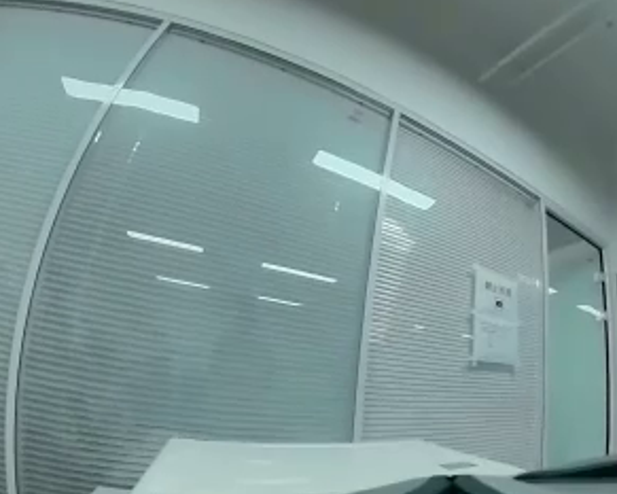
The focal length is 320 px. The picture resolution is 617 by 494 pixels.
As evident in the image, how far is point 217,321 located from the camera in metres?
1.01

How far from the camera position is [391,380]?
1058 mm

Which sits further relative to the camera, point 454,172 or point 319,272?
point 454,172

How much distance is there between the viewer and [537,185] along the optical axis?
1.60 m

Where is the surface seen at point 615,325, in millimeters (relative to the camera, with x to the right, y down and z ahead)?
(2116, 486, 1492)

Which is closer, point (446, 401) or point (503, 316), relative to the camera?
point (446, 401)

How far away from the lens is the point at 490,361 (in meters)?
1.18

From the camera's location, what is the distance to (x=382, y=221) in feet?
4.11

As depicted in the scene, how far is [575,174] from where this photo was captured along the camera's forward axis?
1.79 meters

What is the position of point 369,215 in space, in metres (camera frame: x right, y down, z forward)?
(0.230, -0.126, 1.246)

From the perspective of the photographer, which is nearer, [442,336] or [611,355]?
[442,336]

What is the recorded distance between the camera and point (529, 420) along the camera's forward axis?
1.12 m

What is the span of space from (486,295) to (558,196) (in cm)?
104.7

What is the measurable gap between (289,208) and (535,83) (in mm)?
2034

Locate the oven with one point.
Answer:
[285, 473]

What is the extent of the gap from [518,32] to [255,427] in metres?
2.52

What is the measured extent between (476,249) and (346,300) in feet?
2.25

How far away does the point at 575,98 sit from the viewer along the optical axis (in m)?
1.88
